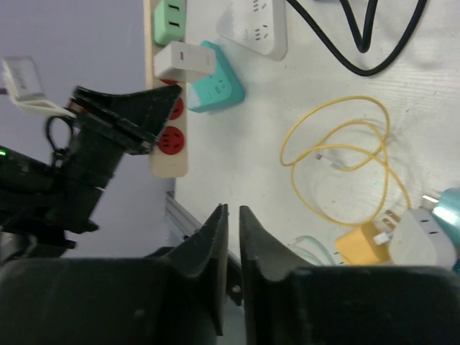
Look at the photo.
**As the camera sees it, are both 'the gripper isn't left of the beige socket strip' and 'the beige socket strip isn't right of the gripper' true?
A. no
B. yes**
B

**After a vertical cut through the gripper's center, which piece, left or right, should I keep to get rid of the beige socket strip?
A. left
B. right**
B

